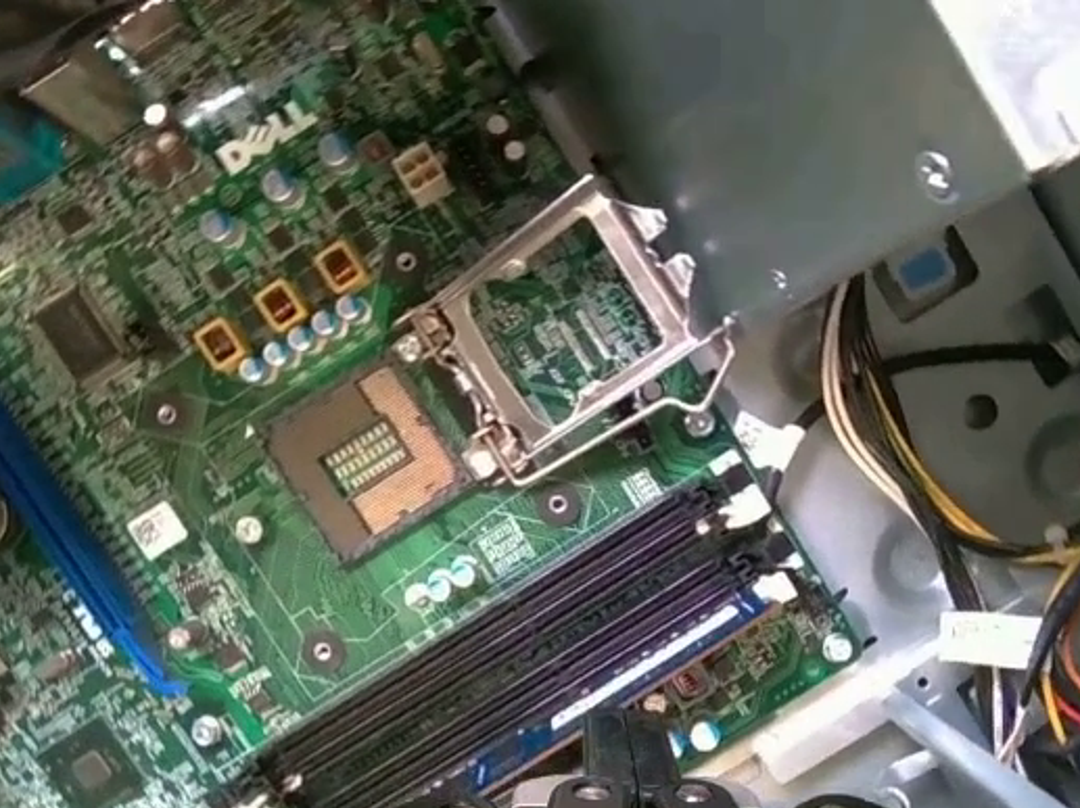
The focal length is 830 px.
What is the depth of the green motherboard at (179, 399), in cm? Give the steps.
Actual span ≈ 15.7 cm
Endpoints: (8, 203), (404, 656)
Apparent span = √((404 − 8)² + (656 − 203)²) = 602 px
Depth = focal length × actual span ÷ apparent span = 830 × 15.7 ÷ 602 = 21.6 cm
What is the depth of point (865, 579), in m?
0.235
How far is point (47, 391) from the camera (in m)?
0.217
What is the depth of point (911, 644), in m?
0.235
